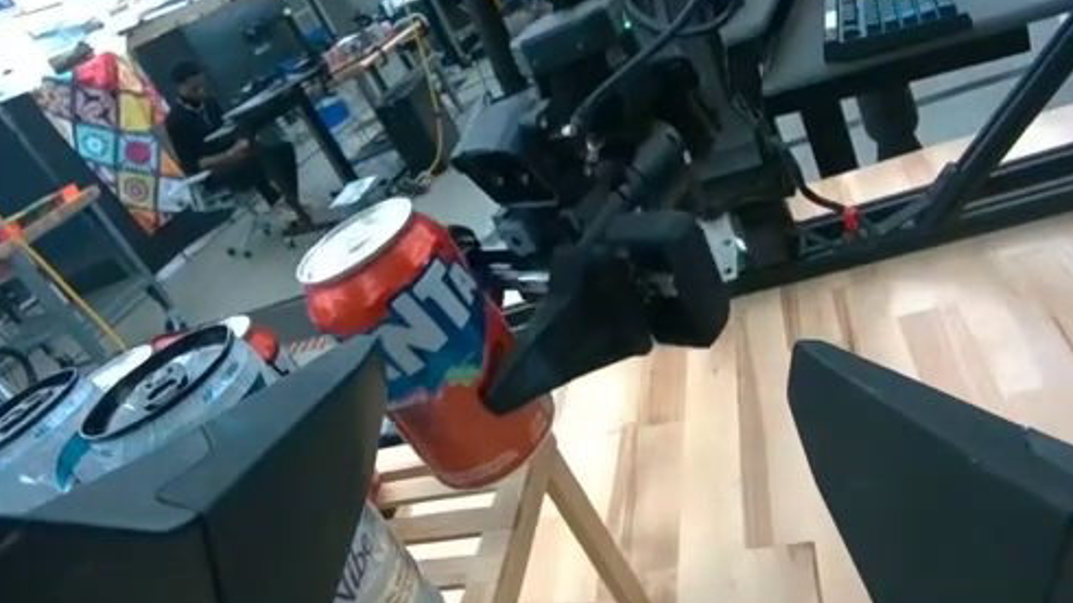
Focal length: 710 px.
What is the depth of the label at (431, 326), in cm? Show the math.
True span ≈ 4.5 cm
Opposite edges: (419, 276), (446, 384)
Apparent span = sqrt((446 - 419)^2 + (384 - 276)^2) = 111 px
Distance = focal length * true span / apparent span = 710 * 4.5 / 111 = 28.8 cm
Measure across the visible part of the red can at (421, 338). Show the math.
True span ≈ 12.5 cm
Opposite edges: (345, 224), (510, 471)
Apparent span = sqrt((510 - 345)^2 + (471 - 224)^2) = 297 px
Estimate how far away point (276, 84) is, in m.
4.32
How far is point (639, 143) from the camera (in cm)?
39.0
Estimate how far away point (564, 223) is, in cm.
33.9
